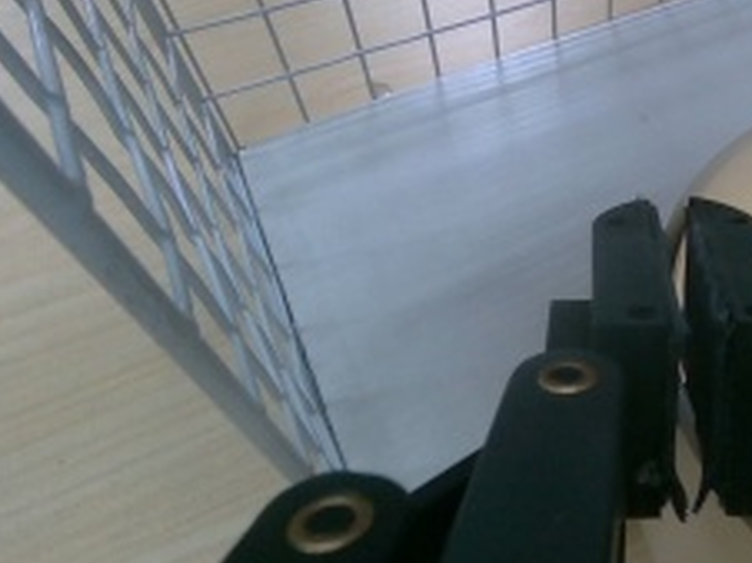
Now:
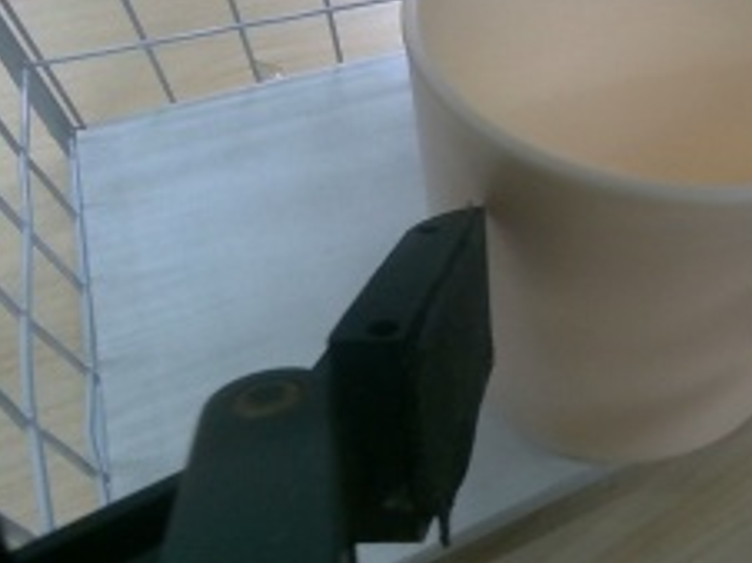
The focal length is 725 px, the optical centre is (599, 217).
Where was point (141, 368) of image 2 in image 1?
[332, 331]
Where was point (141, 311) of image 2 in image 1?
[322, 288]
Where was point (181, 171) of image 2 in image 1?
[329, 177]
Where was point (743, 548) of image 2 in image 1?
out of view
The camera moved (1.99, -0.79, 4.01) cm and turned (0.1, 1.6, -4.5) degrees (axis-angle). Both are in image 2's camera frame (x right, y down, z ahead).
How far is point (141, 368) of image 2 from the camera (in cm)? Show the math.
Same point in image 1: (332, 331)
Lens distortion: small
Corrected for the turn = (332, 331) rotated by (-0.1, -1.6, 4.5) degrees = (300, 311)
Parallax in x = 300 − 141 = 159 px
Pixels from centre = 300 − 599 = -299 px
Depth = (focal length × move right − pixels from centre × move ahead) / parallax = (725 × 1.99 − (-299) × 4.01) / 159 = (1442.75 − (-1198.99)) / 159 = 2641.74 / 159 = 16.6 cm
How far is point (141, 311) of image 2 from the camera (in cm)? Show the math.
Same point in image 1: (322, 288)
Lens distortion: small
Corrected for the turn = (322, 288) rotated by (-0.1, -1.6, 4.5) degrees = (294, 267)
Parallax in x = 294 − 141 = 153 px
Pixels from centre = 294 − 599 = -305 px
Depth = (focal length × move right − pixels from centre × move ahead) / parallax = (725 × 1.99 − (-305) × 4.01) / 153 = (1442.75 − (-1223.05)) / 153 = 2665.8 / 153 = 17.4 cm
